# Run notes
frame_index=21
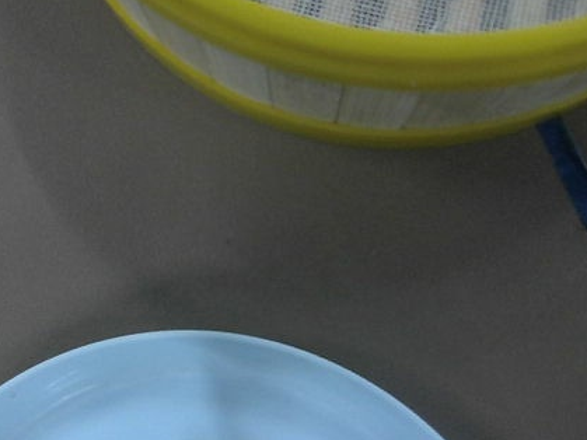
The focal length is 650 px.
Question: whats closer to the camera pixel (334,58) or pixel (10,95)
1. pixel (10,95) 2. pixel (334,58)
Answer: 2

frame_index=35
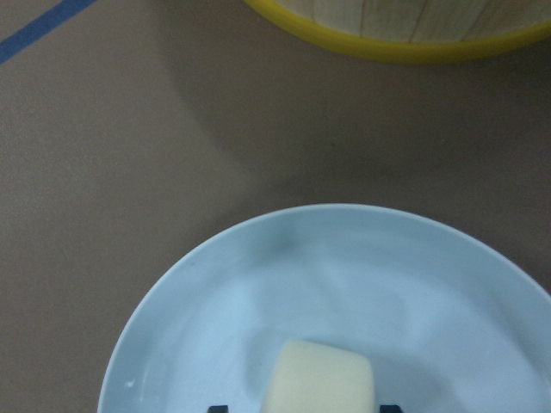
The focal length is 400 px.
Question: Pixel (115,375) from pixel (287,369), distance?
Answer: 3 in

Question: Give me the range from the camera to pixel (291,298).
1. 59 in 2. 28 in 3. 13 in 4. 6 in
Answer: 4

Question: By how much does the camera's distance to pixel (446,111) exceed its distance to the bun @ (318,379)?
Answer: 1 in

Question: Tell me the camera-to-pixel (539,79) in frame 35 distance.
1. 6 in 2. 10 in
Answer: 1

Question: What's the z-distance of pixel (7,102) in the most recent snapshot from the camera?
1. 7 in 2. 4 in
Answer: 1

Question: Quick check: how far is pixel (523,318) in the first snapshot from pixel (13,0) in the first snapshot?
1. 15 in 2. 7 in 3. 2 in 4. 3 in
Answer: 2

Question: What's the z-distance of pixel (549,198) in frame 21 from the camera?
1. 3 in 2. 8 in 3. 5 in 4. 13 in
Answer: 2

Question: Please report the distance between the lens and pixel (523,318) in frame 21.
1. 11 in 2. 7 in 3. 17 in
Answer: 2

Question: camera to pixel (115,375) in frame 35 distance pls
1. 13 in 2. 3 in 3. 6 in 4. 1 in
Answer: 3

